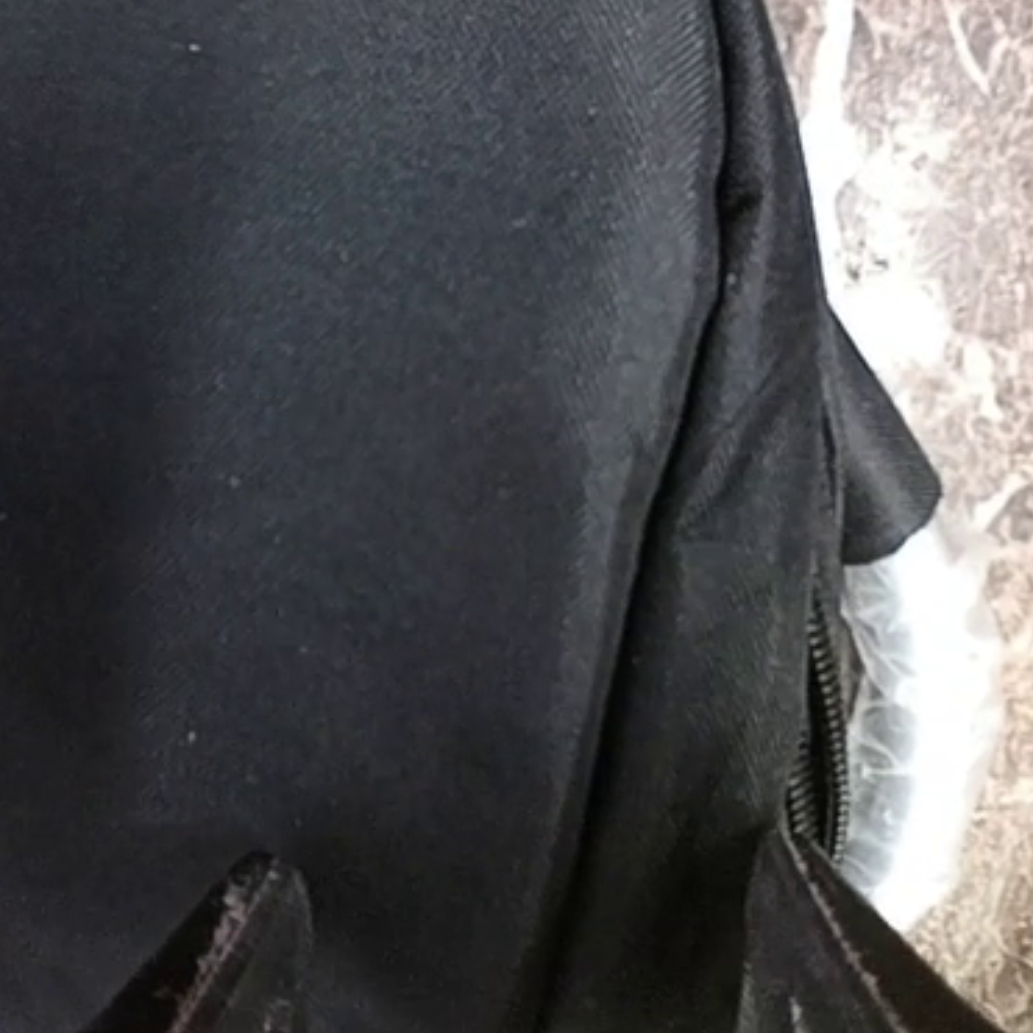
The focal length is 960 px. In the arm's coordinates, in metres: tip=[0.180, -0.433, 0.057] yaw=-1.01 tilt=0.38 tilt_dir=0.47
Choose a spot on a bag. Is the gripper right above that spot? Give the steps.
Bag: at (257, 391)
Where the gripper would land: (525, 831)
Error right in the picture ≈ -0.031 m
Error up in the picture ≈ 0.054 m
Picture right, in the arm's axes = (cos(yaw), sin(yaw)) = (cos(-1.01), sin(-1.01)) = (0.532, -0.847)
Picture up, in the arm's axes = (-sin(yaw), cos(yaw)) = (0.847, 0.532)
Move = error right * picture right + error up * picture up = -0.031 * (0.532, -0.847) + 0.054 * (0.847, 0.532) = (0.029, 0.055) m
Target = tip + move = (0.180, -0.433) + (0.029, 0.055) = (0.209, -0.378) m
Length of the move = sqrt(0.029^2 + 0.055^2) = 0.062 m
Lined up (within 0.02 m)? 0.062 >= 0.02, so no
